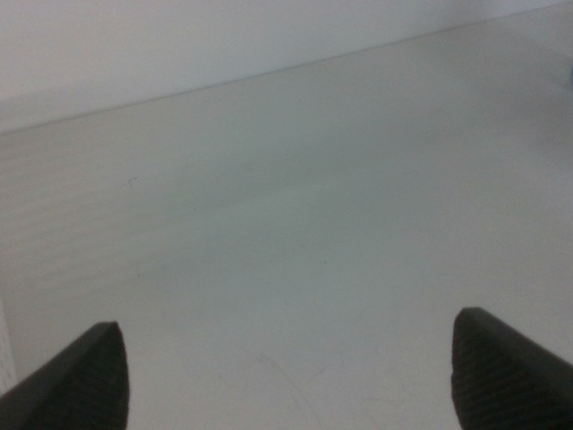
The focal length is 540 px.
Euclidean distance the surface at x=250, y=311 to the surface at x=362, y=45 ... 405 mm.
distance from camera to the surface at x=250, y=311 ... 421 mm.
closest between the surface at x=260, y=345 and the surface at x=258, y=241 ... The surface at x=260, y=345.
the surface at x=436, y=332 distance from lens ... 409 mm.
distance from camera to the surface at x=277, y=53 ... 640 mm.
the surface at x=93, y=130 range from camera ... 566 mm.
